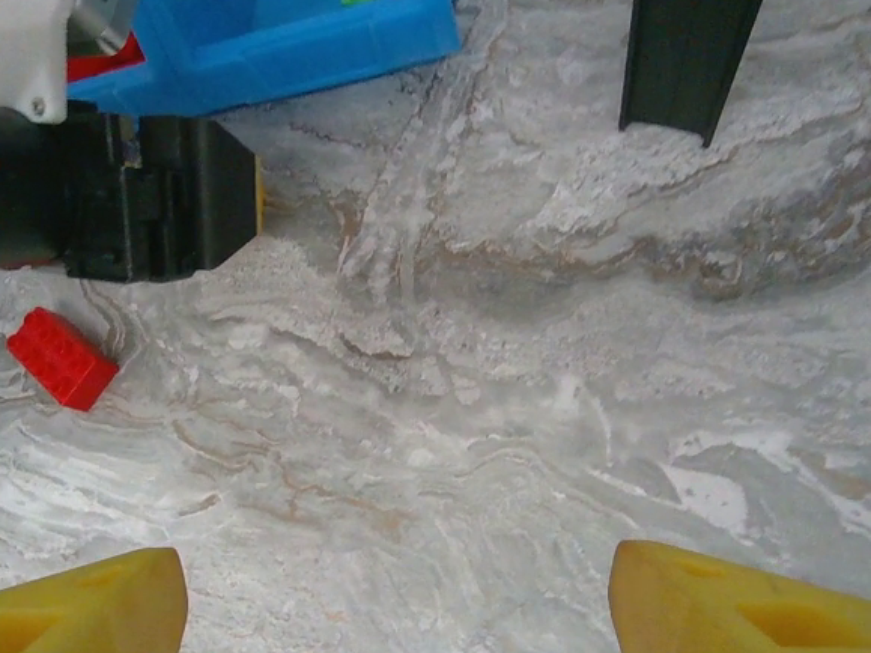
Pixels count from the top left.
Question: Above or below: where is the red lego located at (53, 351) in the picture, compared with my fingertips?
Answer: above

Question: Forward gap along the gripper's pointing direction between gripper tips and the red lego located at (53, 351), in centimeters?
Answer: 23.0 cm

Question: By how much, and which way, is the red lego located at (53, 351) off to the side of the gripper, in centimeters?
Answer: left by 19.2 cm

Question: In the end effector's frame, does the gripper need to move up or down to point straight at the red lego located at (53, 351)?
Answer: down

